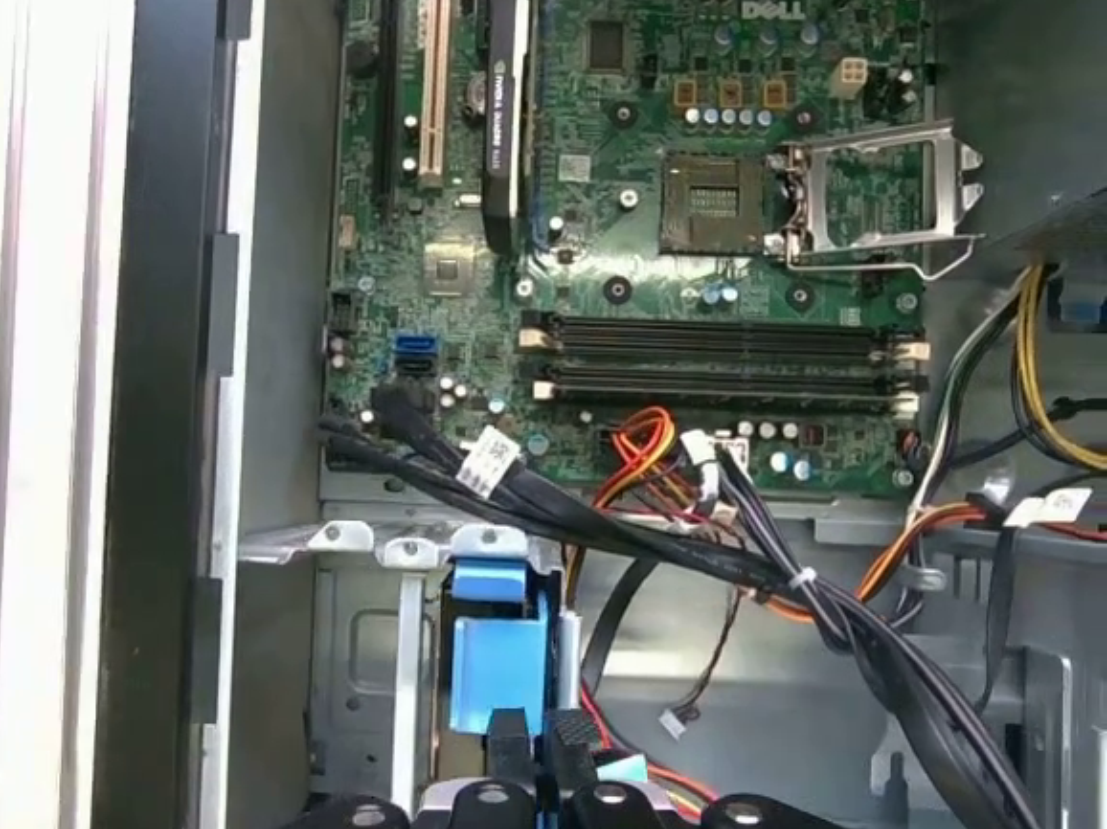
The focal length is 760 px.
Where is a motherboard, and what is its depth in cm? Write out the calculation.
Position in the image: (590, 232)
Opposite edges: (336, 220), (914, 243)
Apparent size = sqrt((914 - 336)^2 + (243 - 220)^2) = 578 px
Physical size ≈ 23.1 cm
Distance = focal length * physical size / apparent size = 760 * 23.1 / 578 = 30.4 cm
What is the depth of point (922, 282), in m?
0.309
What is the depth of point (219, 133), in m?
0.167
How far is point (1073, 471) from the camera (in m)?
0.310
